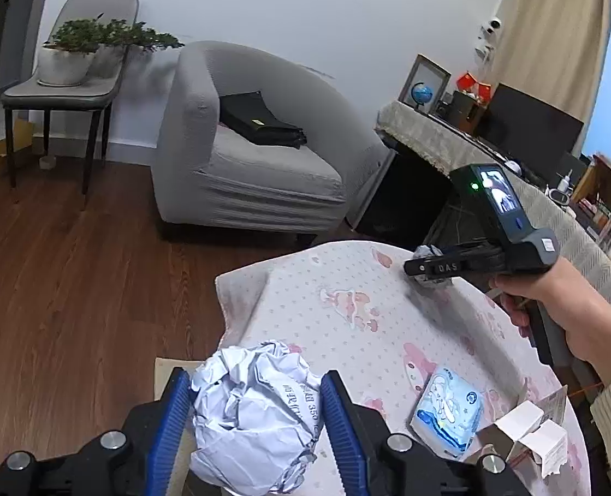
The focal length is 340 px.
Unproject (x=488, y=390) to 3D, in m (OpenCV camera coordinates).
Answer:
(0.198, 0.138, 0.291)

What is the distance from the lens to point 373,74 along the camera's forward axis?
1.526 metres

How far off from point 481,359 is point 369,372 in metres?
0.178

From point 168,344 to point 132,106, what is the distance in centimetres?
113.5

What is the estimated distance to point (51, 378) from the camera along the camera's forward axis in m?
0.536

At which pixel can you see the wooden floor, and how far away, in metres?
(39,280), 0.720 metres

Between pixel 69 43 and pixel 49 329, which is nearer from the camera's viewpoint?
pixel 49 329

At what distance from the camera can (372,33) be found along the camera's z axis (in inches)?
54.54

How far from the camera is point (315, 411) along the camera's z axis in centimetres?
10.8

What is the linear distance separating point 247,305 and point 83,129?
151.1 centimetres

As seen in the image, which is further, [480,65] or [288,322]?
[480,65]

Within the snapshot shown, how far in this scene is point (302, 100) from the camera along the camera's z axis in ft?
4.279

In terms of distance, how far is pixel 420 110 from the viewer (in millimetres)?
1622

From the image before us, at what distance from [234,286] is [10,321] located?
71.7 cm

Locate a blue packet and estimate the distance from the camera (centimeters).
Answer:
[449, 416], 22.0 centimeters

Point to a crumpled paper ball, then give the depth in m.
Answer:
(255, 424), 0.099 m

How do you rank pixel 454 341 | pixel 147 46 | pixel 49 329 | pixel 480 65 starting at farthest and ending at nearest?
pixel 480 65 > pixel 147 46 > pixel 49 329 > pixel 454 341

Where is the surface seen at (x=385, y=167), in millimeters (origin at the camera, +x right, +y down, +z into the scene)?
(389, -392, 1563)

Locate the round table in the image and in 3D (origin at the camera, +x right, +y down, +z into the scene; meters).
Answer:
(372, 280), at (0.073, 0.033, 0.356)

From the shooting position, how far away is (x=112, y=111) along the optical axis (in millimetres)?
1269

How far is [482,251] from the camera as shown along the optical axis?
278mm
